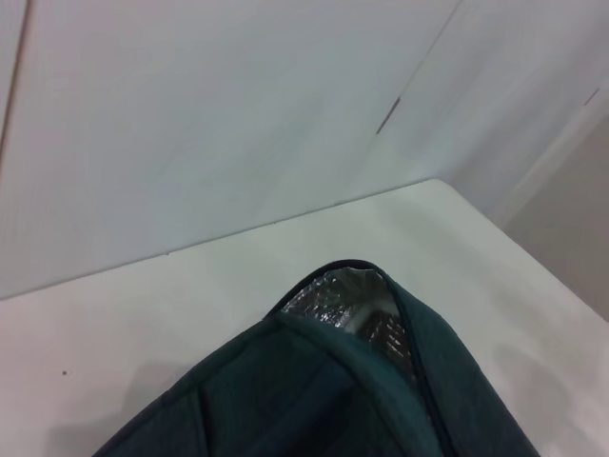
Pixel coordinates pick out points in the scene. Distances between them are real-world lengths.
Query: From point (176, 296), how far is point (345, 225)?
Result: 25.3 centimeters
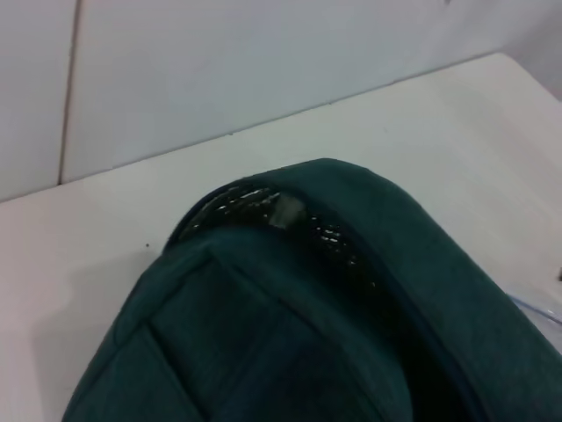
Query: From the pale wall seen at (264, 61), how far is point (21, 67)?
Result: 18.4 centimeters
